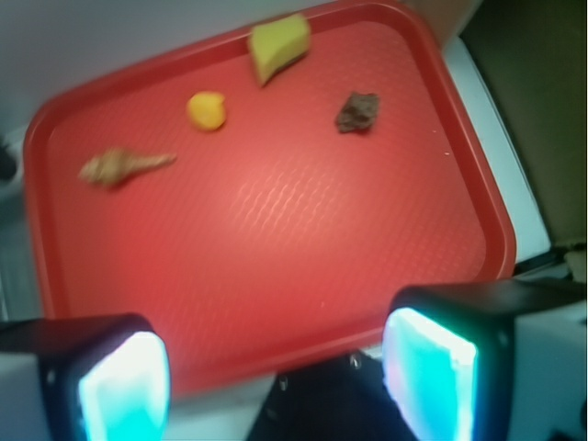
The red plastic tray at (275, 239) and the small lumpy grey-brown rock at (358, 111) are 12.9 cm apart.
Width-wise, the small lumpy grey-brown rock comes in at 3.3 cm.
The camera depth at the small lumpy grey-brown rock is 24.9 cm.
